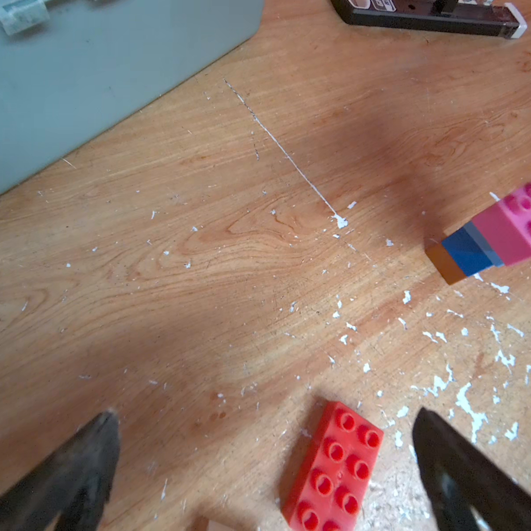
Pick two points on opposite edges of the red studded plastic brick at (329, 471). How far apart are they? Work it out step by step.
Real size ≈ 3.6 cm
Edge pixels: (304, 461), (367, 487)
Apparent size = sqrt((367 - 304)^2 + (487 - 461)^2) = 68 px
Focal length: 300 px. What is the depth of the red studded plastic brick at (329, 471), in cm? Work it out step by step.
Distance from the camera = focal length * real size / apparent size = 300 * 3.6 / 68 = 15.9 cm
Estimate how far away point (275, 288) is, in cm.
22.0
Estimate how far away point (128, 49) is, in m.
0.21
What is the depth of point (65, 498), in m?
0.07
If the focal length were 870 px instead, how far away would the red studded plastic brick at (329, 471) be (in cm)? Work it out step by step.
Distance from the camera = focal length * real size / apparent size = 870 * 3.6 / 68 = 46.1 cm
